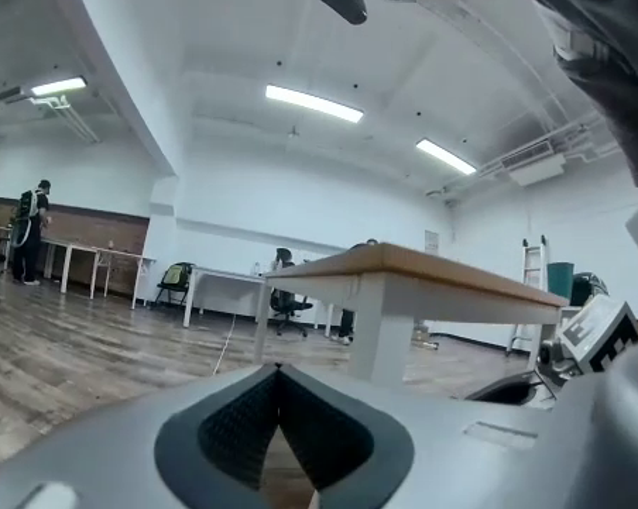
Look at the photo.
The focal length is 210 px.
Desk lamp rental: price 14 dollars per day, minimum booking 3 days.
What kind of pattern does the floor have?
The floor has a wood-plank pattern in mixed brown and grey tones.
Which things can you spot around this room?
Tables, office chairs, a ladder, ceiling lights, a green bin, a person
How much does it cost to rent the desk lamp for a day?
It costs 14 dollars per day to rent the desk lamp.
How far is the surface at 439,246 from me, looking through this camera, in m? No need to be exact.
about 4.4 meters
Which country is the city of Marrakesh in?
Marrakesh is in Morocco.
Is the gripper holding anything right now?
No, the gripper doesn't appear to be holding anything.
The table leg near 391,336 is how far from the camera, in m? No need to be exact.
about 0.2 meters
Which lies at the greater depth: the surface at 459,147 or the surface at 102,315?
the surface at 459,147
